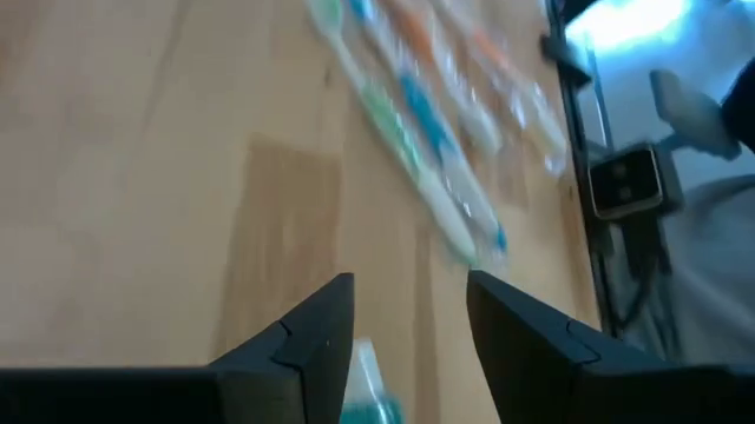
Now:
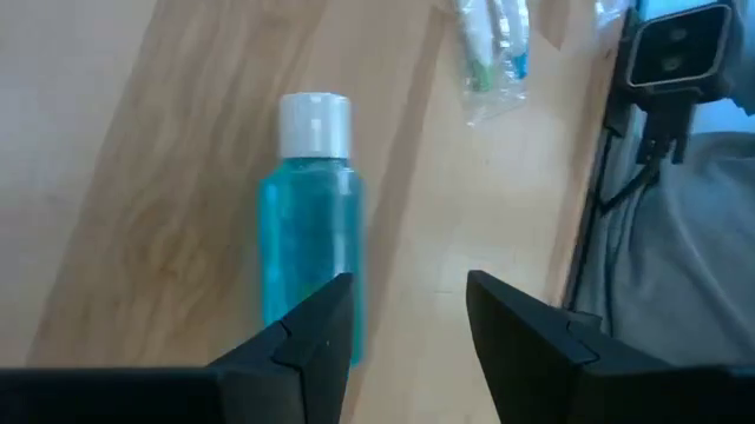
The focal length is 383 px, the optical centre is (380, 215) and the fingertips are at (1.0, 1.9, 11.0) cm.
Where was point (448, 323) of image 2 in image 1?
out of view
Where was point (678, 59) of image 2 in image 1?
[629, 188]
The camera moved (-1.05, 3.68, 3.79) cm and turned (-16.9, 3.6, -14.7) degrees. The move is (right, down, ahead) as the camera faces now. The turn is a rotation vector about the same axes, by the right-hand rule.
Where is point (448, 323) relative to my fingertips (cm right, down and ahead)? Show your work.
Same point in image 1: out of view, so can't triangulate
Estimated depth ≈ 17.8 cm
Right of the camera = (x - centre x) × depth / focal length = (448 - 380) × 17.8 / 383 = 3.2 cm
Down from the camera = (y - centre y) × depth / focal length = (323 - 215) × 17.8 / 383 = 5.0 cm
Offset = (right, down, depth) - fingertips = (3.2, 5.0, 17.8) - (1.0, 1.9, 11.0) = (2.2, 3.1, 6.8) cm
If I closed now, would that point be between the fingertips? no
